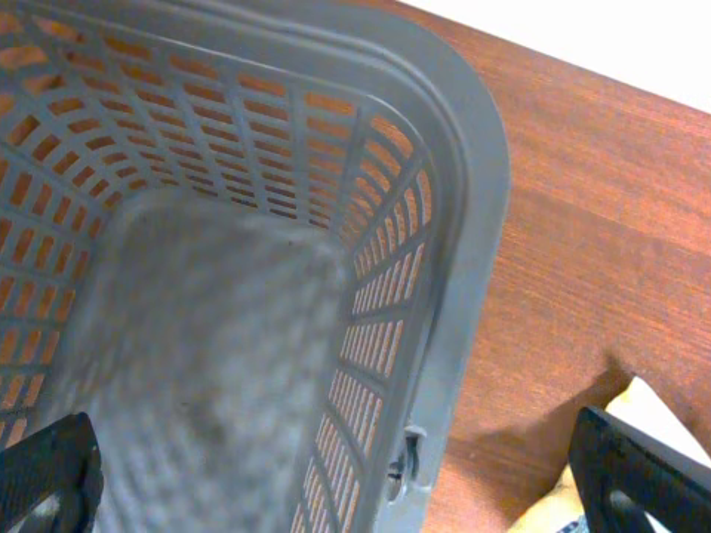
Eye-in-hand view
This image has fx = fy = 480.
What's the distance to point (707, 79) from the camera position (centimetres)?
~48 centimeters

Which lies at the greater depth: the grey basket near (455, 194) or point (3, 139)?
Point (3, 139)

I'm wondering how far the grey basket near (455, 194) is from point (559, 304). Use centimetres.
~34 centimeters

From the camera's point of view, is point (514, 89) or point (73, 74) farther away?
Point (514, 89)

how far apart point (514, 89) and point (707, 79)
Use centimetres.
~18 centimeters

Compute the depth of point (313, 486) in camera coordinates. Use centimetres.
~36 centimeters

